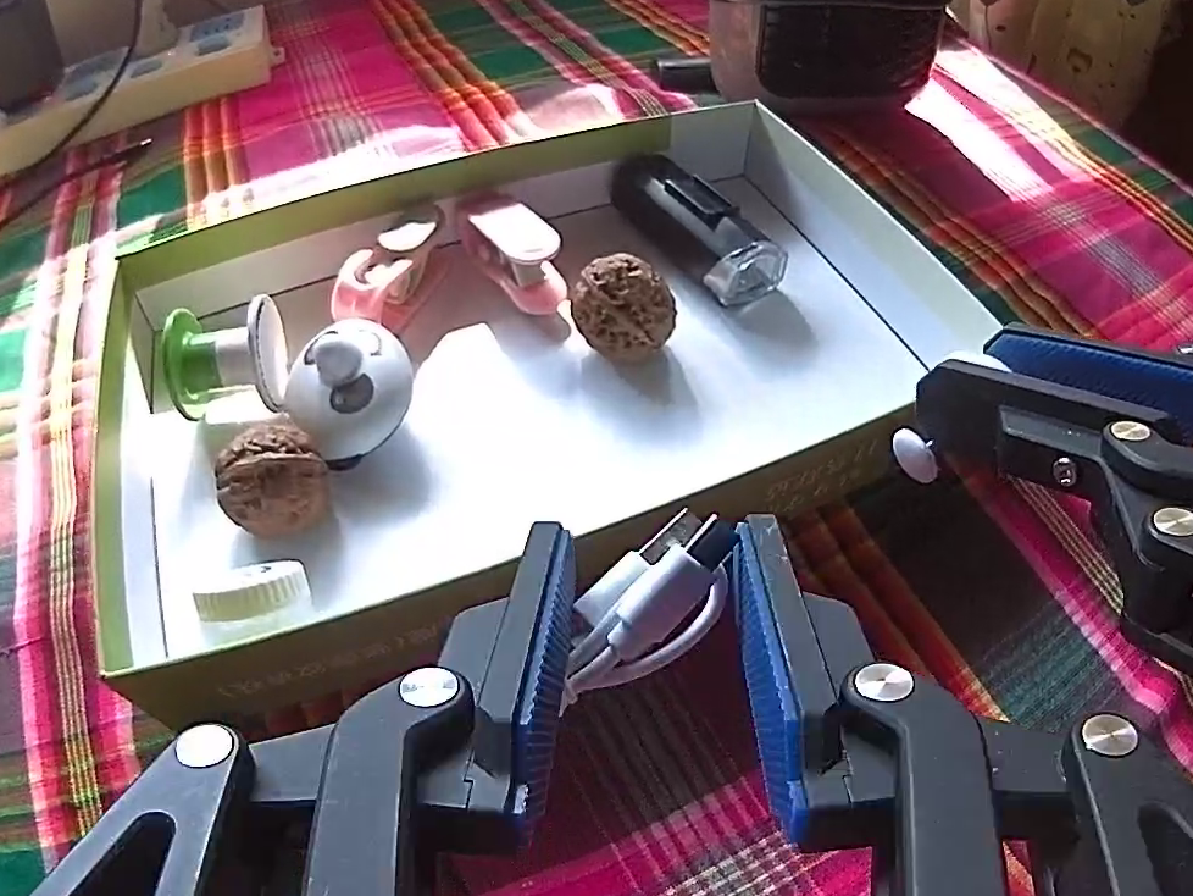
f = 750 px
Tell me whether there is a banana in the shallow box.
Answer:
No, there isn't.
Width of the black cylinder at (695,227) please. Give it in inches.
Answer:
1.0 inches
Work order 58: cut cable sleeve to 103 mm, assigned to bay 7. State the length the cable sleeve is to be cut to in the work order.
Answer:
The cable sleeve is to be cut to 103 mm.
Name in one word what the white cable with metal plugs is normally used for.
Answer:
Charging
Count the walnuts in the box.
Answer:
Two walnuts
